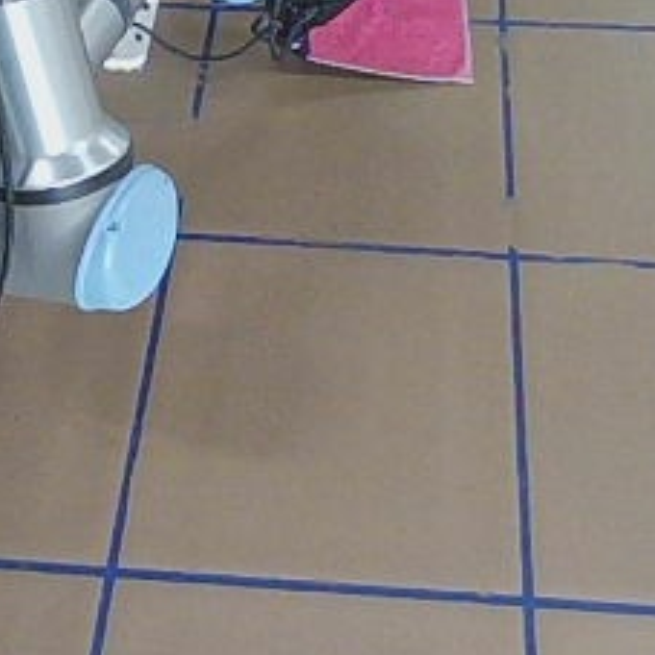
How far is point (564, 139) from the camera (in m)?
1.340
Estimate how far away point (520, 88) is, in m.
1.394
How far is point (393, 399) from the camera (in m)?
1.128
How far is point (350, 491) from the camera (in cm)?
106.7
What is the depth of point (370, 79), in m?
1.400
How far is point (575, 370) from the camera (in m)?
1.149
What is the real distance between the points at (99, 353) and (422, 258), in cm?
38.1
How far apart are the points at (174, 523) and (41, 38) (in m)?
0.516
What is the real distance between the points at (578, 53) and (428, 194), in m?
0.331
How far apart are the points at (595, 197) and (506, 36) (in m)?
0.292
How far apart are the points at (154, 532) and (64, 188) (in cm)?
40.8
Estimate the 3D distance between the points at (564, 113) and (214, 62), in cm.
46.1
